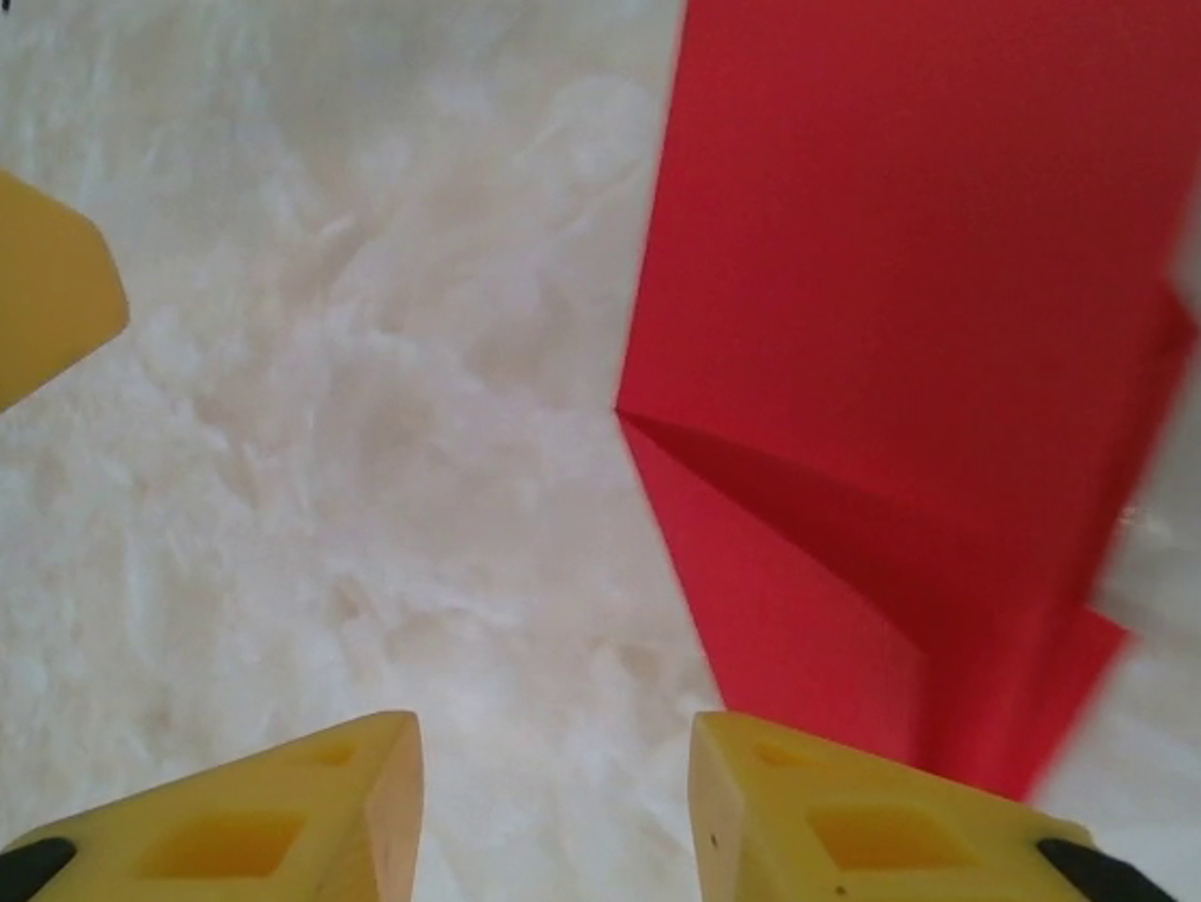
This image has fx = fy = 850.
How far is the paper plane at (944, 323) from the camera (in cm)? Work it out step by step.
Real size ≈ 9.4 cm
Opposite edges: (643, 271), (1187, 365)
Size in the image = sqrt((1187 - 643)^2 + (365 - 271)^2) = 552 px
Depth = focal length * real size / size in the image = 850 * 9.4 / 552 = 14.5 cm
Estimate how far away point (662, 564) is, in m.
0.172
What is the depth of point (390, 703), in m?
0.218
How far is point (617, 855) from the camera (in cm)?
17.7
